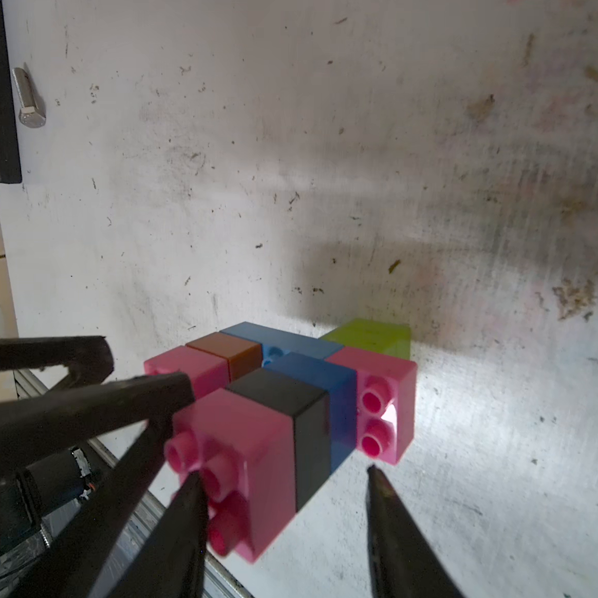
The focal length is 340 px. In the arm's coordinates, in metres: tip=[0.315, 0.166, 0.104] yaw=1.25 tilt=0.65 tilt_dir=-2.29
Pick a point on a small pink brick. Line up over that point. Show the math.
Small pink brick: pixel (385, 374)
Where the gripper would land: (291, 491)
Gap right in the image: about 0.008 m
Gap up in the image: about 0.017 m
Image right, in the arm's axes = (cos(yaw), sin(yaw)) = (cos(1.25), sin(1.25)) = (0.315, 0.949)
Image up, in the arm's axes = (-sin(yaw), cos(yaw)) = (-0.949, 0.315)
Move = gap right * image right + gap up * image up = 0.008 * (0.315, 0.949) + 0.017 * (-0.949, 0.315) = (-0.014, 0.013) m
Target = tip + move = (0.315, 0.166) + (-0.014, 0.013) = (0.301, 0.179) m
Distance to move = sqrt((-0.014)^2 + 0.013^2) = 0.019 m
Lined up already (within 0.02 m)? 0.019 < 0.02, so yes
